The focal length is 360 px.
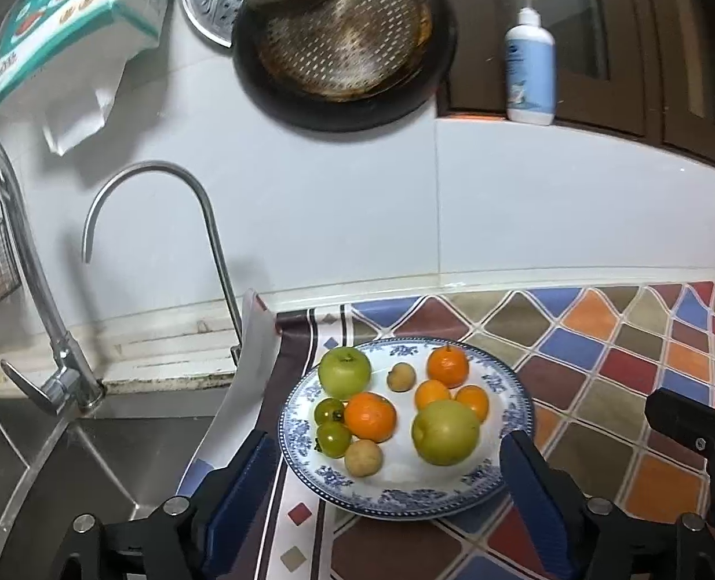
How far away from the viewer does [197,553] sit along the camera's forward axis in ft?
0.19

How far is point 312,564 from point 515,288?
14.46 inches

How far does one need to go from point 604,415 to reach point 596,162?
0.31m

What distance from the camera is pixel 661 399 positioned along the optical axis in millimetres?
102

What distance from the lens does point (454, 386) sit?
31.1 centimetres

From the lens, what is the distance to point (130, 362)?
0.44m

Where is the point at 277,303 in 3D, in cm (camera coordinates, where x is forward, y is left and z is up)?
(43.3, 9.9, -1.5)

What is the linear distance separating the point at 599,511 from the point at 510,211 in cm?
38.7

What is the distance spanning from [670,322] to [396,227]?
0.42 m

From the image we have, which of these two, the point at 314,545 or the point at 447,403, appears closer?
the point at 314,545

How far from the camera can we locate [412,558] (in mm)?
172

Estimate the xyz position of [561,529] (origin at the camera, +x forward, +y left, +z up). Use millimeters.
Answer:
(56, -45, -52)

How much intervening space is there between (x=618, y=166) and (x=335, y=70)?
1.206 feet

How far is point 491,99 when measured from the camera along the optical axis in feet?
1.30

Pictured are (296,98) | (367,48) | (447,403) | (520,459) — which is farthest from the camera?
(296,98)

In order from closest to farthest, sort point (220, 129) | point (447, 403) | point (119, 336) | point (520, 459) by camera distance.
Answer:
point (520, 459) → point (447, 403) → point (220, 129) → point (119, 336)

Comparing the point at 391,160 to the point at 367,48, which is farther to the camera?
the point at 391,160

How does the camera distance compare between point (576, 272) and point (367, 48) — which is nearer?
point (367, 48)

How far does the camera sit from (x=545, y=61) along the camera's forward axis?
12.46 inches

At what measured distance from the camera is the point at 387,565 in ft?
0.56

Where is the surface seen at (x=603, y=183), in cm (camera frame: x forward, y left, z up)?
(37.0, -31.3, 15.3)

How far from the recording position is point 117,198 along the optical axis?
1.220 feet

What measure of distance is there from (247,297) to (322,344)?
4.23 inches
